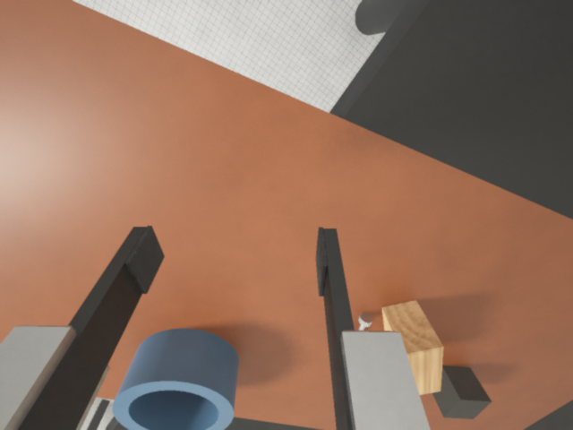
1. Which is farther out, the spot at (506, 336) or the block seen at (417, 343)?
the spot at (506, 336)
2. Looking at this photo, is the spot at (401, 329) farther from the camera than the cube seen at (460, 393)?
no
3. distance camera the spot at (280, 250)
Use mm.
about 217mm
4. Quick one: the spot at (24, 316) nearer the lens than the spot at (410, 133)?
no
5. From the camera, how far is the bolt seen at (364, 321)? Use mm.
about 249mm
